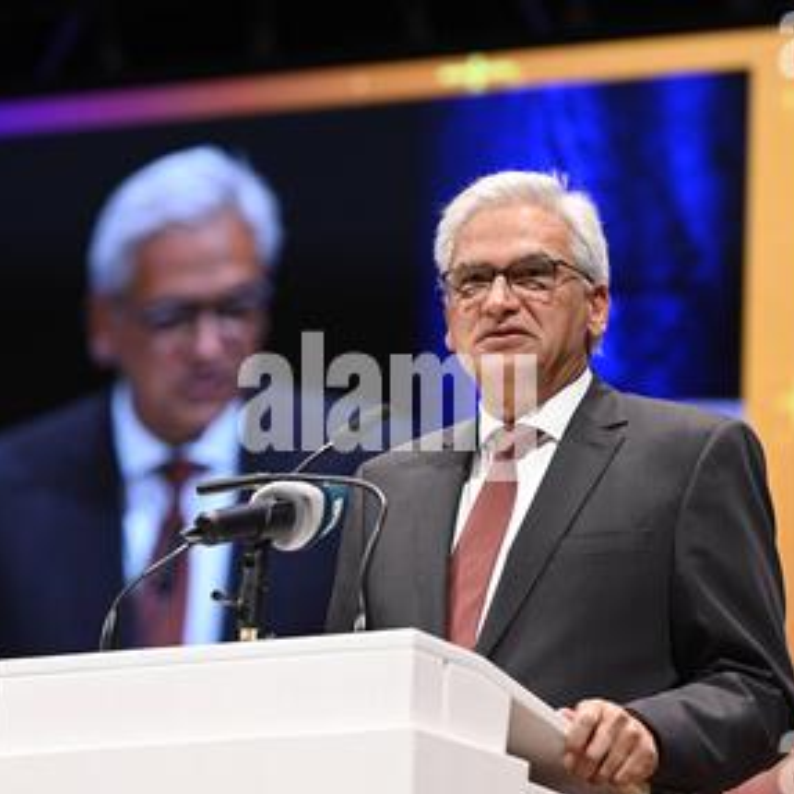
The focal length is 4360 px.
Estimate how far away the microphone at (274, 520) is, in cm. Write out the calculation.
Opposite edges: (198, 515), (334, 527)
Physical span parallel to the image plane ≈ 16.5 cm
Apparent span = √((334 − 198)² + (527 − 515)²) = 137 px
Depth = focal length × physical span / apparent span = 4360 × 16.5 / 137 = 525.1 cm
